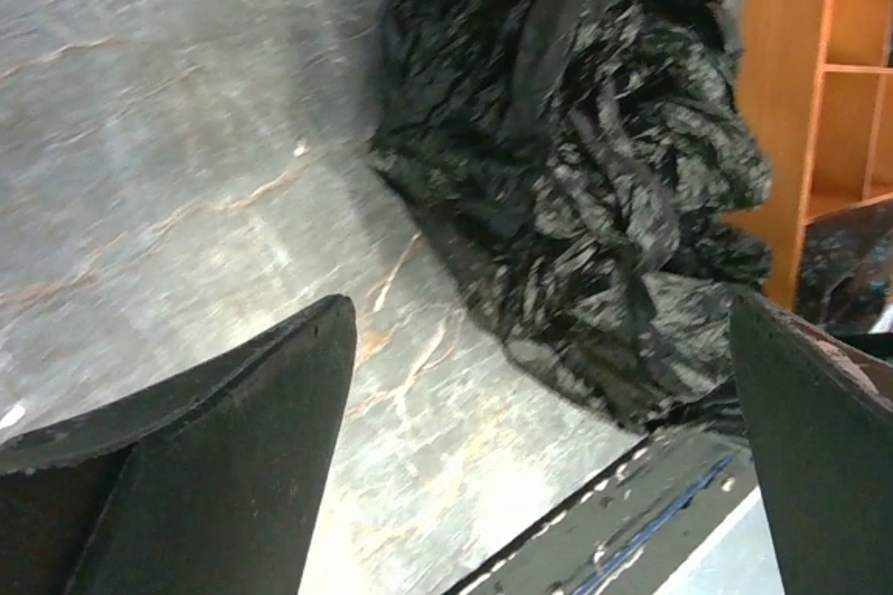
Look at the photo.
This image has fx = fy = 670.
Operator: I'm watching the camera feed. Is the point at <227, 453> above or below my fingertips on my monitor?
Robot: below
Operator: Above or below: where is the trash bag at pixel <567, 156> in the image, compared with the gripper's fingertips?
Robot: above
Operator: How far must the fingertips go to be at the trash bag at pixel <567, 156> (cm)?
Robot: 7.8
